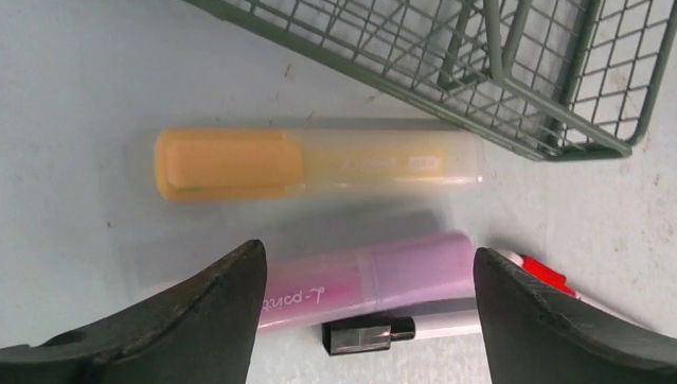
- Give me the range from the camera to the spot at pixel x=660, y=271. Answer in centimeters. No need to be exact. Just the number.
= 21
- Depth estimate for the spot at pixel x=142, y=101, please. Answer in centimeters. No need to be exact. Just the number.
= 16
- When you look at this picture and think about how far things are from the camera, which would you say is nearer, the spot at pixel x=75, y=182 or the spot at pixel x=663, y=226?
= spot at pixel x=75, y=182
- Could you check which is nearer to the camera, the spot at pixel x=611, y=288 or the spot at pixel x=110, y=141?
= spot at pixel x=110, y=141
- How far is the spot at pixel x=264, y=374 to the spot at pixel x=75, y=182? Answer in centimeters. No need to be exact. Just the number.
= 9
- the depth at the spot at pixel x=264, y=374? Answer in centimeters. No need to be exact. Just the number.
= 17
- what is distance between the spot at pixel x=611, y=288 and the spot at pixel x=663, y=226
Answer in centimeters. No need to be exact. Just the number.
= 4
